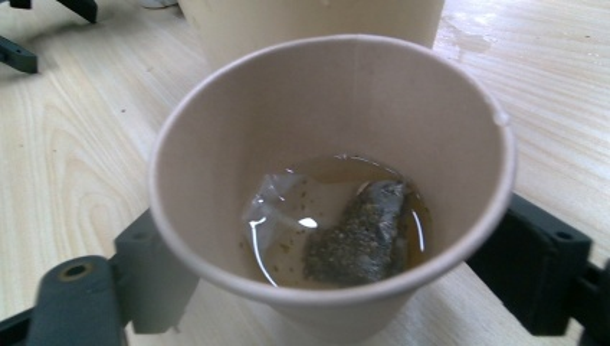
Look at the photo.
(1) Pixel column 463, row 134 or the soaked tea bag @ column 360, row 241, which one's closer?
A. the soaked tea bag @ column 360, row 241
B. pixel column 463, row 134
Solution: B
(2) What is the direct line distance between the soaked tea bag @ column 360, row 241 and pixel column 123, row 35?
A. 34 cm
B. 55 cm
Solution: A
(3) Need to know the nearer one: pixel column 504, row 231 or the tan paper cup @ column 338, row 166.
A. the tan paper cup @ column 338, row 166
B. pixel column 504, row 231
Solution: B
(4) pixel column 561, row 23 or pixel column 497, row 265 nearer to camera
A. pixel column 561, row 23
B. pixel column 497, row 265
Solution: B
(5) Say whether pixel column 123, row 35 is located less than 60 cm from the camera that shot this.
A. Yes
B. No
Solution: A
(6) Let me know whether pixel column 577, row 48 is farther from the camera than 50 cm.
A. Yes
B. No
Solution: B
